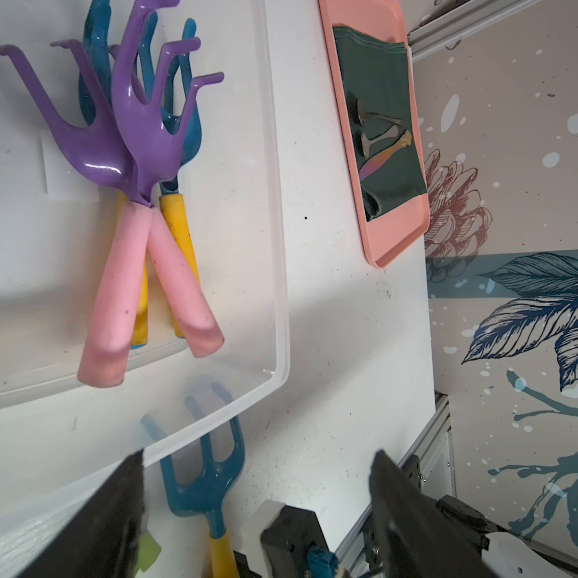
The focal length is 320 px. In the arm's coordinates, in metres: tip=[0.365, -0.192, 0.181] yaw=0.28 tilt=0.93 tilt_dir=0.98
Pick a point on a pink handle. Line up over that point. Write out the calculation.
Pink handle: pixel (104, 362)
Spot straight below the gripper: (97, 390)
Error right in the picture ≈ 0.001 m
Error up in the picture ≈ 0.015 m
Picture right, in the arm's axes = (cos(yaw), sin(yaw)) = (cos(0.28), sin(0.28)) = (0.961, 0.276)
Picture up, in the arm's axes = (-sin(yaw), cos(yaw)) = (-0.276, 0.961)
Move = error right × picture right + error up × picture up = 0.001 × (0.961, 0.276) + 0.015 × (-0.276, 0.961) = (-0.003, 0.015) m
New position = tip + move = (0.365, -0.192) + (-0.003, 0.015) = (0.362, -0.177) m
Length of the move = √((-0.003)² + 0.015²) = 0.015 m
Lined up before moving (within 0.02 m)? 0.015 < 0.02, so yes
